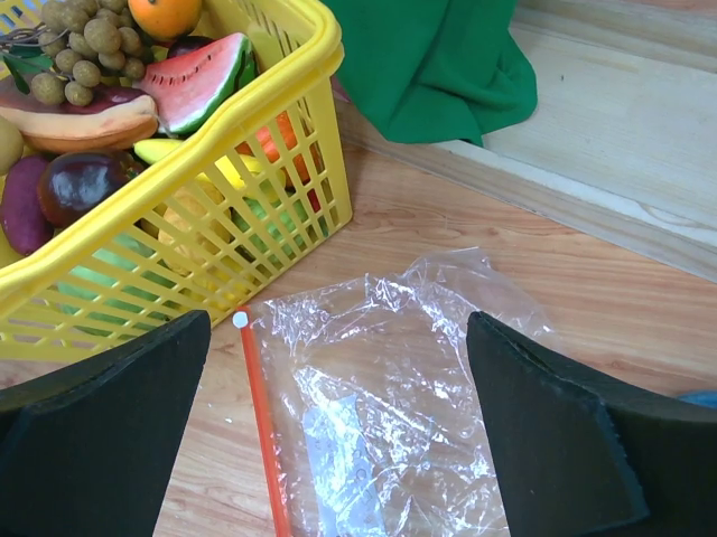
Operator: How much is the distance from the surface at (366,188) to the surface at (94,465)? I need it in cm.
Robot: 42.2
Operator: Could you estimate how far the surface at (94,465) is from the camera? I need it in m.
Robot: 0.085
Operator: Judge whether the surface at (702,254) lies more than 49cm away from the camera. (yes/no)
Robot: No
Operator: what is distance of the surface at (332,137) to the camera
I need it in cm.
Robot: 32.7
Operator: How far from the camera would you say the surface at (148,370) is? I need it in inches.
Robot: 4.2
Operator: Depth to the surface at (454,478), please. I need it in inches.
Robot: 14.2
